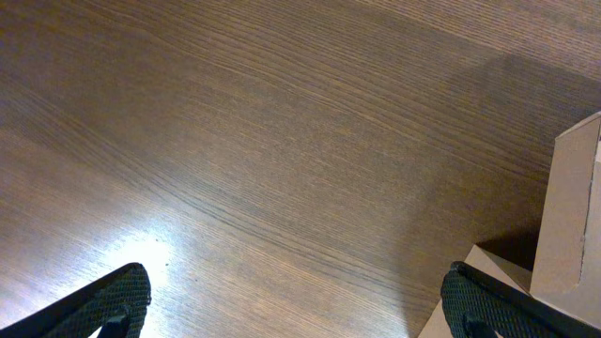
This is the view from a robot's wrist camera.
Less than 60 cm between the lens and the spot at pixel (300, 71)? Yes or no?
yes
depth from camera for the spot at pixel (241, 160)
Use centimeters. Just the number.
33.9
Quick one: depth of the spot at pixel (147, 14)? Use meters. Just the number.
0.338
